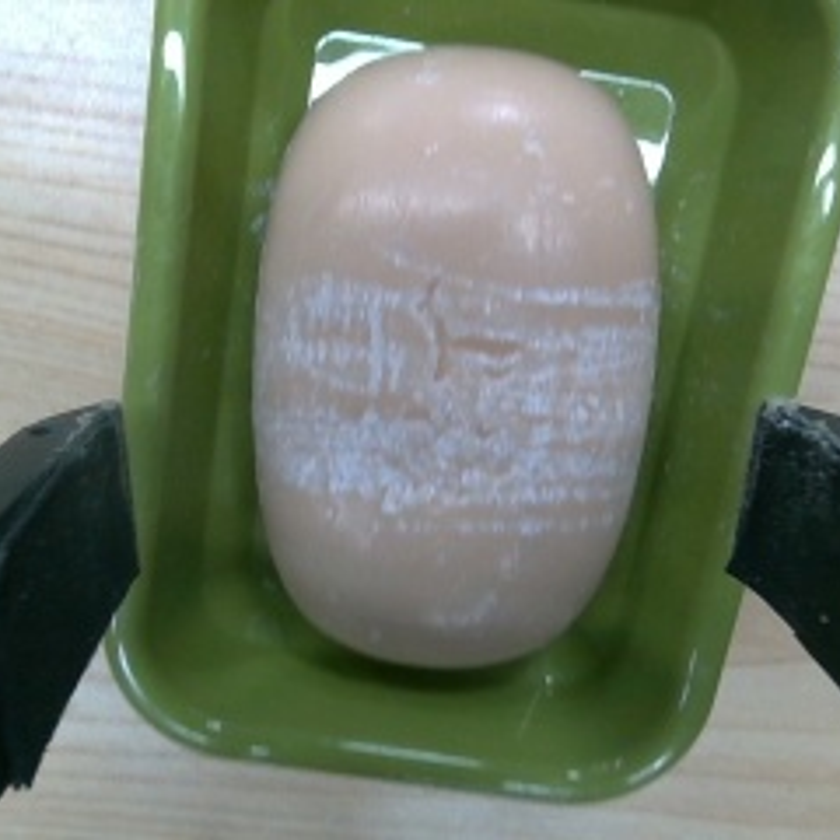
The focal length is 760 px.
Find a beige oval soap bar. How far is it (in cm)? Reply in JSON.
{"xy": [460, 288], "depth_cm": 7.7}
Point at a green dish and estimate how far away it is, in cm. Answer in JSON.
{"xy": [743, 78], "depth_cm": 11.7}
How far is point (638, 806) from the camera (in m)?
0.159
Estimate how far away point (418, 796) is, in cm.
15.9
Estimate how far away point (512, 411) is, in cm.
8.1
